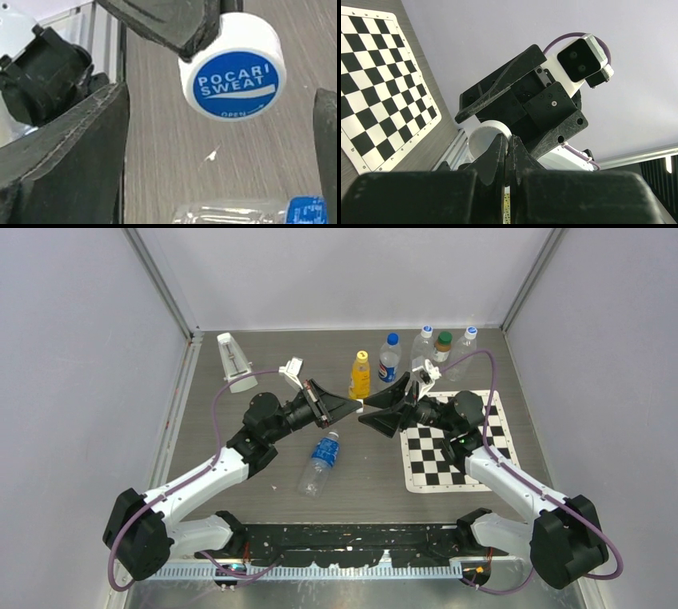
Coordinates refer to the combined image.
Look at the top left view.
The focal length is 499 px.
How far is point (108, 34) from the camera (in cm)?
76.2
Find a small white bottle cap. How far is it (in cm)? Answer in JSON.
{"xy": [235, 68], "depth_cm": 13.8}
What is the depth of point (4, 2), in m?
0.494
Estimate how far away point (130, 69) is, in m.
0.682
